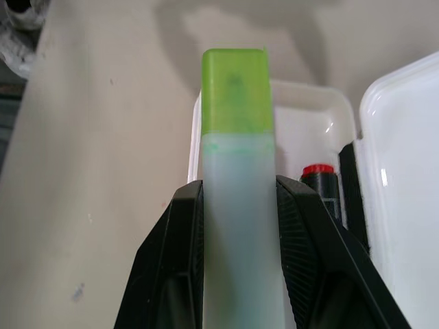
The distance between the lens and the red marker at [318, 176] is 14.3 cm.
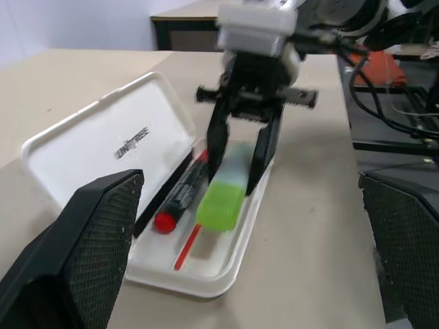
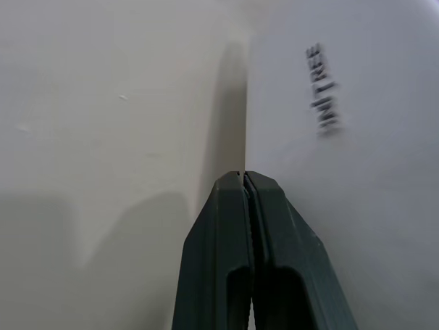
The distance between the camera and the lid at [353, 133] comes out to 8.2 cm.
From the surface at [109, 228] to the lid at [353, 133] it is 10.5 cm.
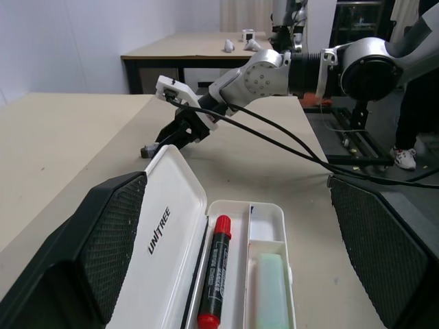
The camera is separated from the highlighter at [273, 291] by 23.3 cm.
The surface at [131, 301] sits 17.5 cm from the camera.
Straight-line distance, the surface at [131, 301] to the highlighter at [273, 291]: 12.1 cm.
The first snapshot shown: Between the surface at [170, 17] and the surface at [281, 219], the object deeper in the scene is the surface at [170, 17].
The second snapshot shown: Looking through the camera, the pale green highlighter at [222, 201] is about 22.5 cm away.
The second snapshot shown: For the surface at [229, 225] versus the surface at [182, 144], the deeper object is the surface at [182, 144].
